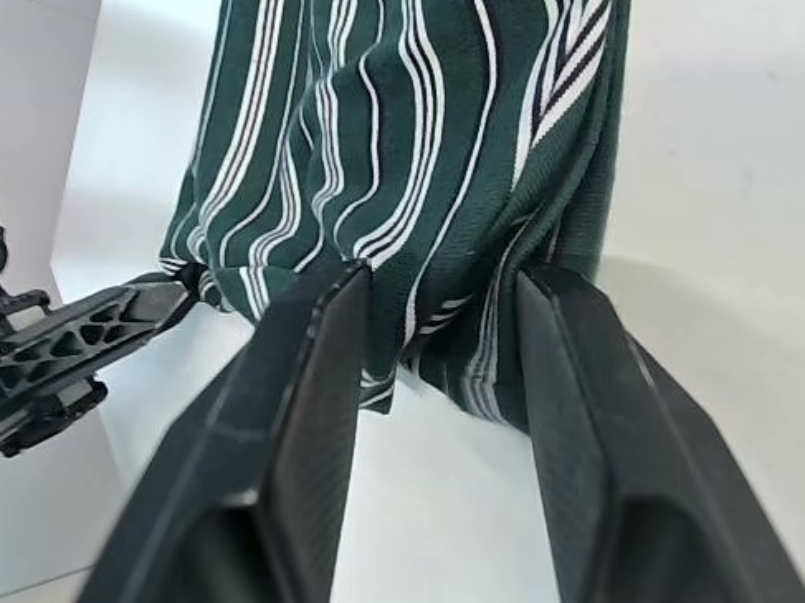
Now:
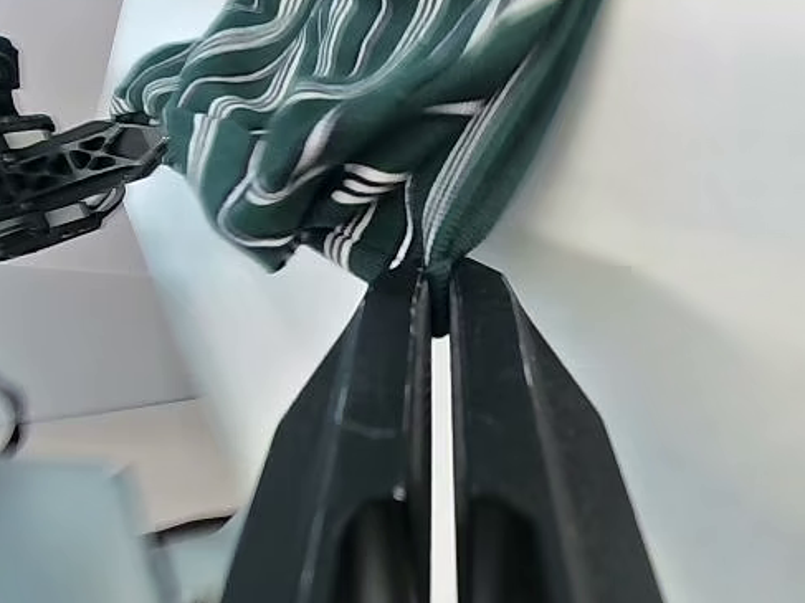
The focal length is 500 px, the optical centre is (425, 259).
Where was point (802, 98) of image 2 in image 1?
out of view
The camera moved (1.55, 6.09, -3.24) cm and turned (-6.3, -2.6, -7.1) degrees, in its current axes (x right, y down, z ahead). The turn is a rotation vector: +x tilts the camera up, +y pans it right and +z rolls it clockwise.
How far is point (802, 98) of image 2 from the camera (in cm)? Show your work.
In image 1: out of view, so can't triangulate
Estimated depth ≈ 7.9 cm
